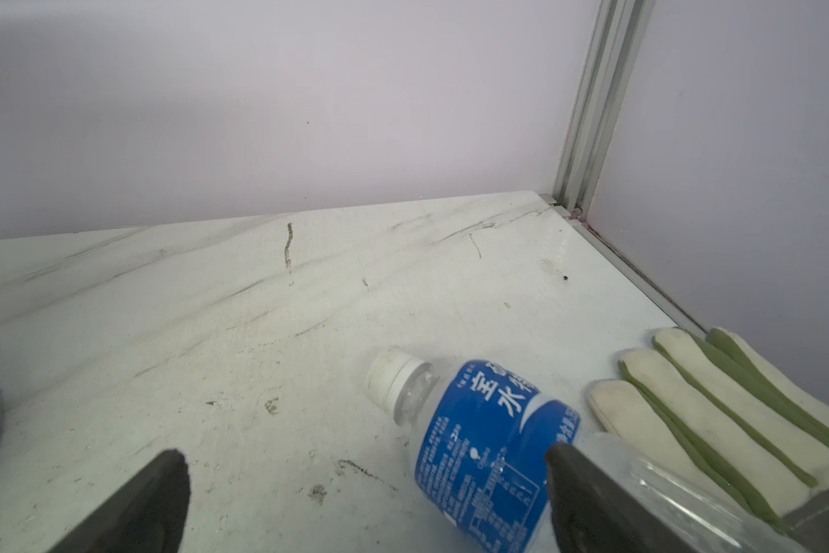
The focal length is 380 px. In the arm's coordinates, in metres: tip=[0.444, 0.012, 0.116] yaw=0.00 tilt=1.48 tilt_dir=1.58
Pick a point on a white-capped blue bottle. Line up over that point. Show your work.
White-capped blue bottle: at (475, 448)
Where the gripper would land: below the image
Offset right in the image ≈ 0.043 m
Offset up in the image ≈ 0.031 m
Image right, in the arm's axes = (cos(yaw), sin(yaw)) = (cos(0.00), sin(0.00)) = (1.000, 0.000)
Image up, in the arm's axes = (-sin(yaw), cos(yaw)) = (0.000, 1.000)
Move = offset right × image right + offset up × image up = 0.043 × (1.000, 0.000) + 0.031 × (0.000, 1.000) = (0.043, 0.031) m
Target = tip + move = (0.444, 0.012) + (0.043, 0.031) = (0.487, 0.043) m
Length of the move = √(0.043² + 0.031²) = 0.053 m
Lined up already (within 0.02 m)? 0.053 ≥ 0.02, so no
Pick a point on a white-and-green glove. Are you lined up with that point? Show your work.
White-and-green glove: at (737, 418)
Where the gripper would land: below the image
Offset right in the image ≈ 0.197 m
Offset up in the image ≈ 0.070 m
Image right, in the arm's axes = (cos(yaw), sin(yaw)) = (cos(0.00), sin(0.00)) = (1.000, 0.000)
Image up, in the arm's axes = (-sin(yaw), cos(yaw)) = (0.000, 1.000)
Move = offset right × image right + offset up × image up = 0.197 × (1.000, 0.000) + 0.070 × (0.000, 1.000) = (0.197, 0.070) m
Target = tip + move = (0.444, 0.012) + (0.197, 0.070) = (0.641, 0.082) m
Length of the move = √(0.197² + 0.070²) = 0.209 m
Lined up (within 0.02 m)? 0.209 ≥ 0.02, so no
